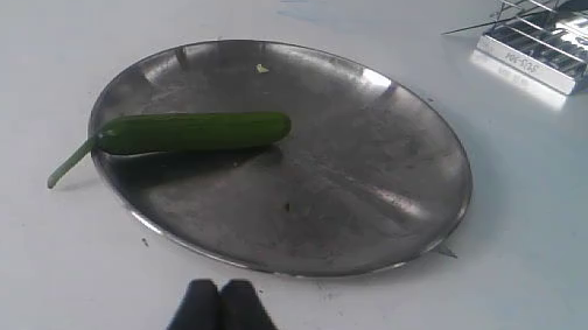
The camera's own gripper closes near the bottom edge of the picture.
Q1. The vegetable left of the gripper? Return a boolean.
A1. true

Q2. What is the forward (approach-axis) distance from the jaw tips to the vegetable?
A2. 233 mm

Q3. How much farther forward along the approach axis is the plate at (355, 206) than the fingertips?
A3. 211 mm

Q4. How far must the arm move sideways so the gripper is aligned with the plate?
A4. right 83 mm

